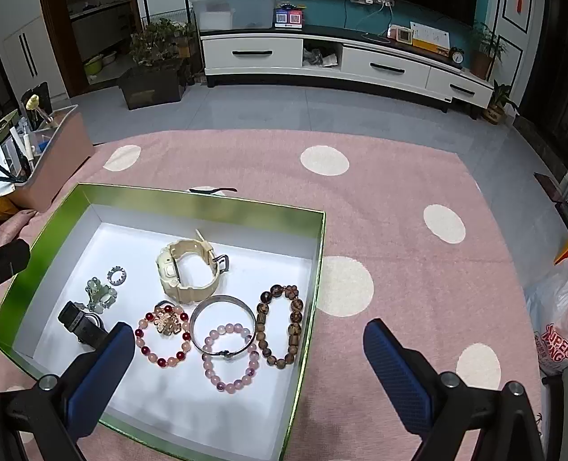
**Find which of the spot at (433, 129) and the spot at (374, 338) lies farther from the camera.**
The spot at (433, 129)

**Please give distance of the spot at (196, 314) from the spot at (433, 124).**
~70.9 in

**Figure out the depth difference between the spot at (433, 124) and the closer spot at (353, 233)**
~46.2 in

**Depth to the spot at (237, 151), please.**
~15.8 in

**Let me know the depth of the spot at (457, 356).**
~8.8 in

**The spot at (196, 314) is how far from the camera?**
~9.4 in

